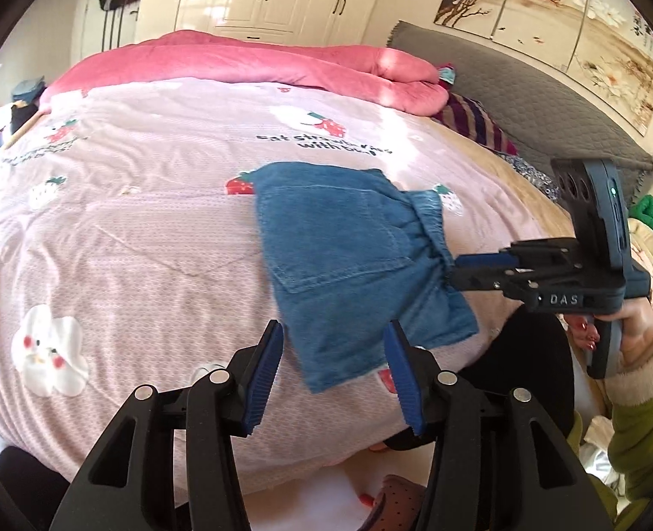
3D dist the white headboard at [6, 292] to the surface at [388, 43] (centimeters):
Not in view
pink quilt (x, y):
[247, 64]
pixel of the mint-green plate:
Not found
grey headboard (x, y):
[525, 102]
